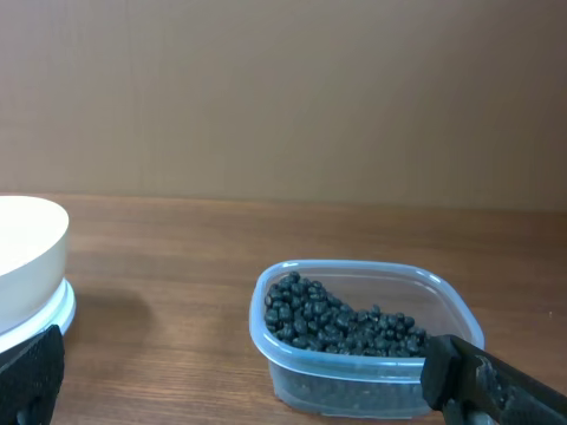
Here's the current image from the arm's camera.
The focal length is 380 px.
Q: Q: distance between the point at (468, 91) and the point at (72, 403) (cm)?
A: 60.6
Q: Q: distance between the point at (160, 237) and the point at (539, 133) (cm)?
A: 57.2
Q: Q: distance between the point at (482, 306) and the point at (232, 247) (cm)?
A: 29.1
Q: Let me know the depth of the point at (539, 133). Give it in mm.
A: 597
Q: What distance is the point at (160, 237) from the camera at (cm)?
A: 50.6
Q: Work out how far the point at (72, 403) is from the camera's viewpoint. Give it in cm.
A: 27.7
